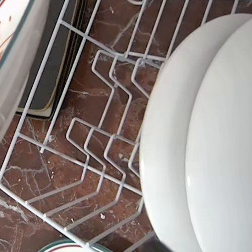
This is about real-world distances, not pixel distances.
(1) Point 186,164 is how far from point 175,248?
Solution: About 2.8 in.
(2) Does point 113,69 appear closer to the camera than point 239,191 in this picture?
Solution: No.
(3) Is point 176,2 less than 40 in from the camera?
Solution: Yes.
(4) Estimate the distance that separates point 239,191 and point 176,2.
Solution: About 11.5 in.
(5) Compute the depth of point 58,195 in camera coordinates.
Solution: About 19.3 in.
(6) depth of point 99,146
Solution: About 19.0 in.
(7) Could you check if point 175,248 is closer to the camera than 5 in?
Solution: No.
